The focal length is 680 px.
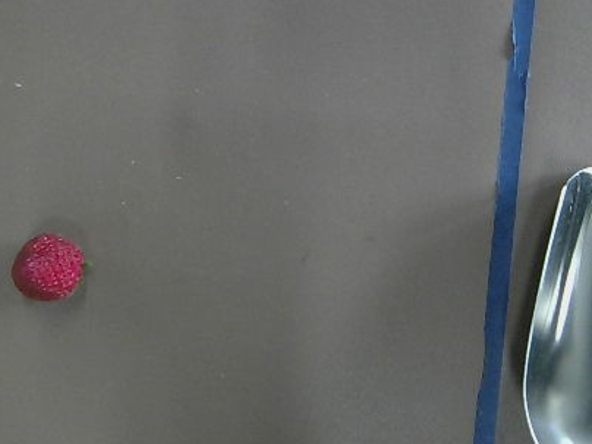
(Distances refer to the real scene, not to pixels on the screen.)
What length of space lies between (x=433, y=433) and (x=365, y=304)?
0.07 m

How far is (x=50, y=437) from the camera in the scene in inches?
13.28

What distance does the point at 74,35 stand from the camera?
325mm

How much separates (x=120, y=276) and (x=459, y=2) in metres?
0.21

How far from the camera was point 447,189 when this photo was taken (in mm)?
321

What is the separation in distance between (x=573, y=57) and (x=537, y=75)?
19 millimetres

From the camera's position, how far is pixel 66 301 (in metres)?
0.33

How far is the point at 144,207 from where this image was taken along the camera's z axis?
12.93 inches

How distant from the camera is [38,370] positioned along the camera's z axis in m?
0.34

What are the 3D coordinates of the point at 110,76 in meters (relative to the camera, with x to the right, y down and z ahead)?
(-0.090, -0.070, 0.325)

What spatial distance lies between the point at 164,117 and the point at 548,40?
18.6 cm

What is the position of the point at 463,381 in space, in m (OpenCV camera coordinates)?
(0.079, 0.075, 0.326)

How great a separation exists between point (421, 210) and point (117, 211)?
0.15 metres

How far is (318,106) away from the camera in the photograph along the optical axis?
0.32 meters

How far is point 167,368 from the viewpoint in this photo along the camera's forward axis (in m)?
0.33

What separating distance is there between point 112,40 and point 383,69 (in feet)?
0.43

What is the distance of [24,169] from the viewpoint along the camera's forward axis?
0.33m

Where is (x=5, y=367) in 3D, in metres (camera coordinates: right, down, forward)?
(-0.142, 0.071, 0.336)
